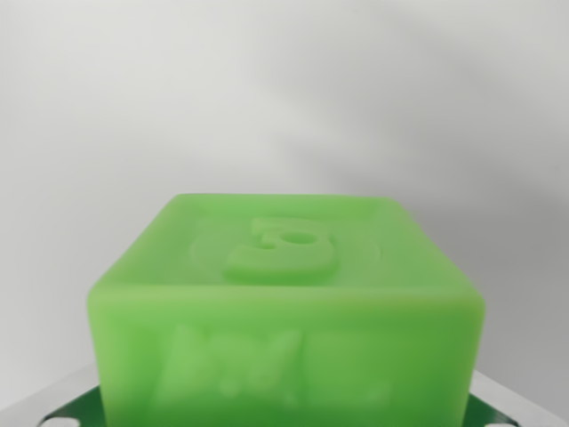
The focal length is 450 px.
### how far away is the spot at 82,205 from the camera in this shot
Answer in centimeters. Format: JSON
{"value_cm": 24.1}

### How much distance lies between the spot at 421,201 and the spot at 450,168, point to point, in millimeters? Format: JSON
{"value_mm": 22}

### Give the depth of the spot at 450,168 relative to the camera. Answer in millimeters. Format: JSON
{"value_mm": 235}

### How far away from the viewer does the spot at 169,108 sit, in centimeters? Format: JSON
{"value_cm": 22.6}

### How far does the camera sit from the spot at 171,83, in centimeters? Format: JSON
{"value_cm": 22.3}

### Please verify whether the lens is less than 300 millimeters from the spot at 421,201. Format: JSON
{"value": true}

